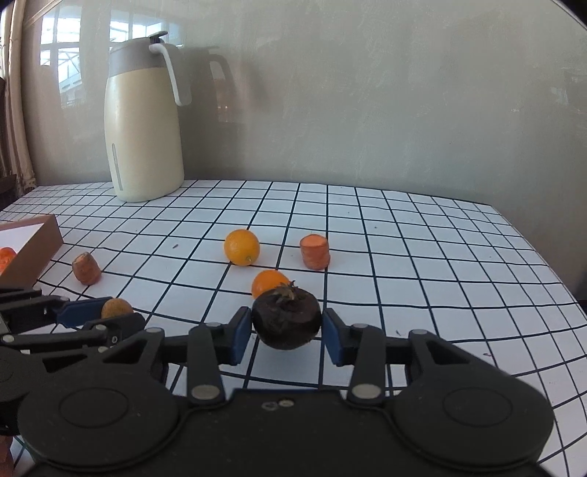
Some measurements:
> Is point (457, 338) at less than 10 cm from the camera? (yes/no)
No
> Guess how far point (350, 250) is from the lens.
29.0 cm
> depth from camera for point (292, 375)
16.5 cm
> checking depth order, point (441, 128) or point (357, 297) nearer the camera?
Point (357, 297)
